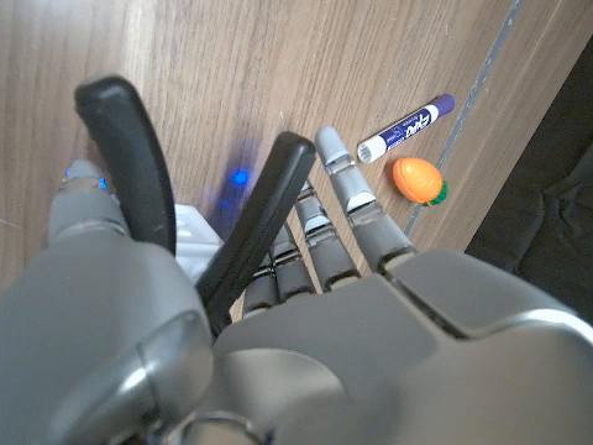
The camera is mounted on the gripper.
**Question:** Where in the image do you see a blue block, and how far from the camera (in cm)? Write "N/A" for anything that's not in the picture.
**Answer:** N/A

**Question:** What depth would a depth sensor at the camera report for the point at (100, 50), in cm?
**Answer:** 12.2

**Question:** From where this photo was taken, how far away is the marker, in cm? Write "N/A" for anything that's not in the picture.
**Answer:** 27.1

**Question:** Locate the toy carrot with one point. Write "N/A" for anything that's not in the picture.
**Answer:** (418, 179)

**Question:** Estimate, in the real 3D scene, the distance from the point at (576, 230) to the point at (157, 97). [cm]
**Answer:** 60.2

